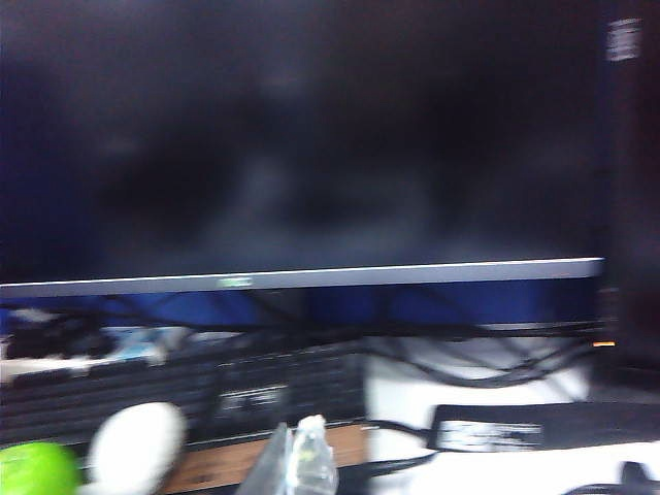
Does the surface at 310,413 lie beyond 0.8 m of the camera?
no
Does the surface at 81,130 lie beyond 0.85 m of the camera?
no
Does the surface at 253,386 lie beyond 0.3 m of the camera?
yes
